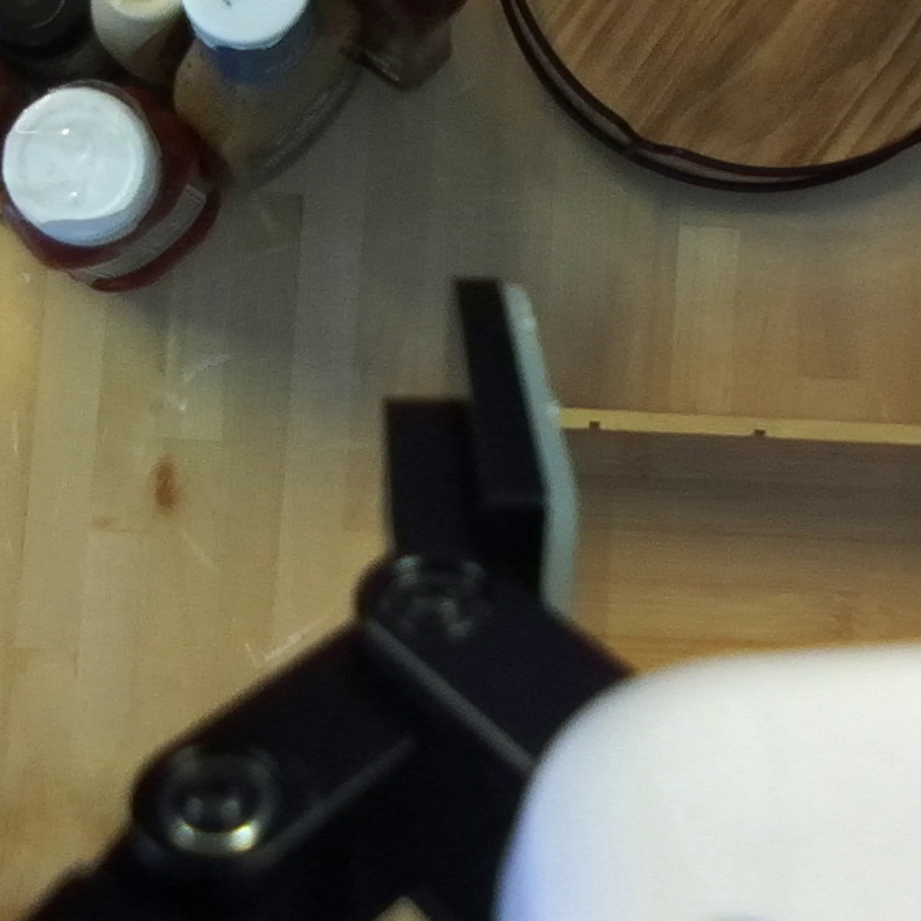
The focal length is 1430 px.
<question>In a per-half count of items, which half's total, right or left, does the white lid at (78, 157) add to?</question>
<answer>Left</answer>
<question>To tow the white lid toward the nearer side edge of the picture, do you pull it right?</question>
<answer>No</answer>
